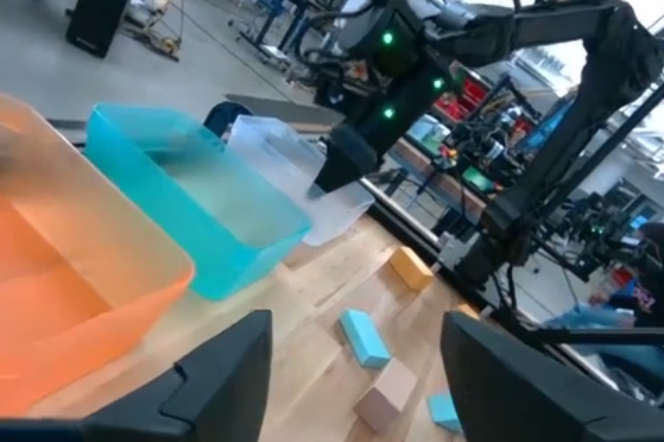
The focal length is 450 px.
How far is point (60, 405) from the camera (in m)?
0.231
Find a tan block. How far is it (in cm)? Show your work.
Location: (381, 405)
Opposite edges: (372, 384), (403, 408)
Size in the image = √((403 − 372)² + (408 − 384)²) = 39 px
True size ≈ 3.1 cm
Depth = focal length × true size / size in the image = 450 × 3.1 / 39 = 35.8 cm
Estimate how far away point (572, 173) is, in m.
0.655
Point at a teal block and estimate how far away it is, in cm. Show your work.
Location: (440, 403)
Opposite edges: (437, 395), (448, 430)
Size in the image = √((448 − 437)² + (430 − 395)²) = 37 px
True size ≈ 3.3 cm
Depth = focal length × true size / size in the image = 450 × 3.3 / 37 = 40.1 cm
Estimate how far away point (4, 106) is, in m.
0.294
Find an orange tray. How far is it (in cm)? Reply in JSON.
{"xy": [31, 273], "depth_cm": 28.2}
